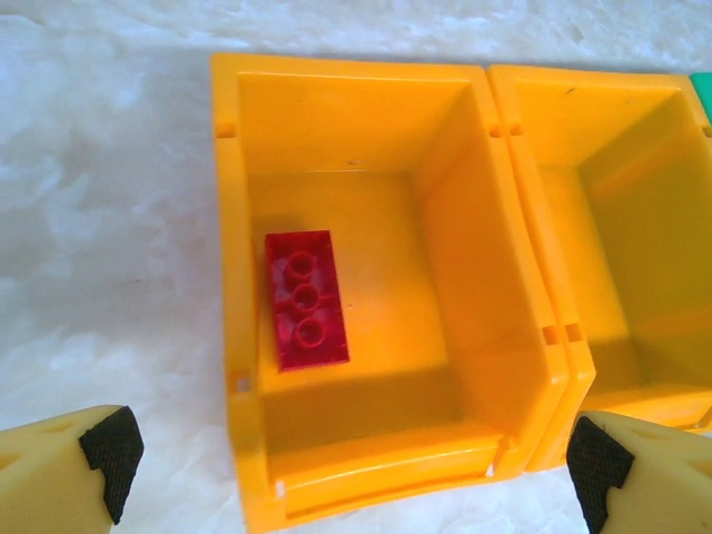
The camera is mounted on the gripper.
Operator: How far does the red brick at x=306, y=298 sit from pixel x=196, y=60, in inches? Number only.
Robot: 6.4
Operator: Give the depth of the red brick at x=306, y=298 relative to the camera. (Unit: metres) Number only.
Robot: 0.202
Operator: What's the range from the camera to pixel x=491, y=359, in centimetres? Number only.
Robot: 19.4
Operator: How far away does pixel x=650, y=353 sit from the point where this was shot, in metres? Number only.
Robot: 0.251
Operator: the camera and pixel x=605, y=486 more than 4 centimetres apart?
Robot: yes
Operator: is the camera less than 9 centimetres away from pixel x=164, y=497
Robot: no
